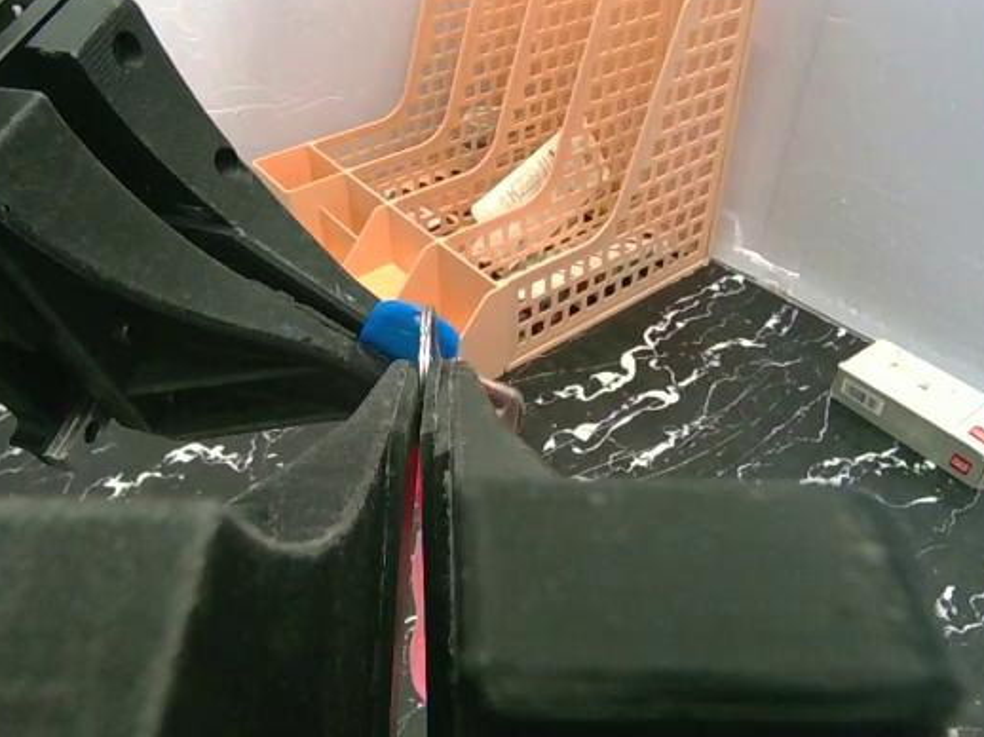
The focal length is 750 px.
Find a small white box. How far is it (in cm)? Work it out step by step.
Pixel: (948, 422)
Endpoints: (910, 446), (949, 376)
Span in the image = sqrt((949 - 910)^2 + (446 - 376)^2) = 80 px
True span: about 5.9 cm
Distance from the camera = focal length * true span / span in the image = 750 * 5.9 / 80 = 55.3 cm
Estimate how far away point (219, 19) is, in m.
0.703
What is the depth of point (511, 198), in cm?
70.6
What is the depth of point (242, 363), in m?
0.181
